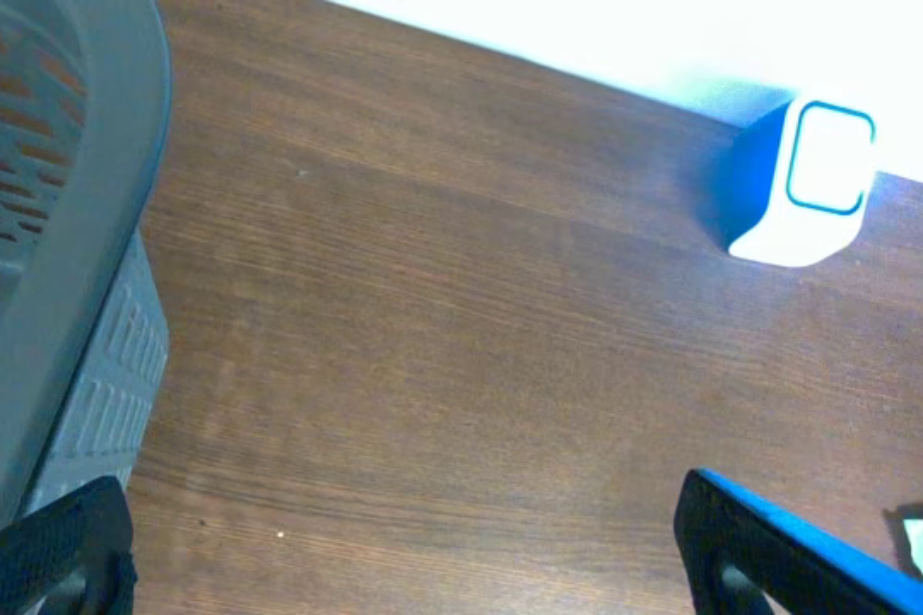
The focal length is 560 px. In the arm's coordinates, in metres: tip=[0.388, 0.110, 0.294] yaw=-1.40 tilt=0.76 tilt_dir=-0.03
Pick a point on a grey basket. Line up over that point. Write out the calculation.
Grey basket: at (16, 86)
Going straight down, the gripper lands at: (322, 479)
Gap right in the image ≈ -0.130 m
Gap up in the image ≈ 0.140 m
Image right, in the arm's axes = (cos(yaw), sin(yaw)) = (cos(-1.40), sin(-1.40)) = (0.170, -0.985)
Image up, in the arm's axes = (-sin(yaw), cos(yaw)) = (0.985, 0.170)
Move = gap right × image right + gap up × image up = -0.130 × (0.170, -0.985) + 0.140 × (0.985, 0.170) = (0.116, 0.152) m
Target = tip + move = (0.388, 0.110) + (0.116, 0.152) = (0.504, 0.262) m
Length of the move = √(0.116² + 0.152²) = 0.191 m
Lined up before moving (within 0.02 m)? 0.191 ≥ 0.02, so no
